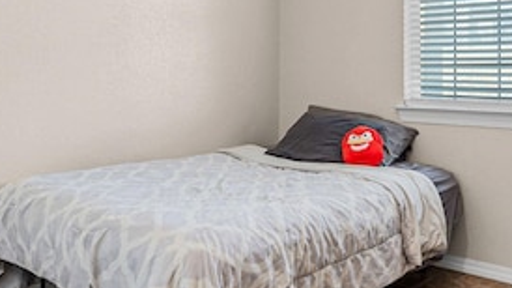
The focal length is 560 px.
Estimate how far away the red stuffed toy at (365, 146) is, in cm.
307.0
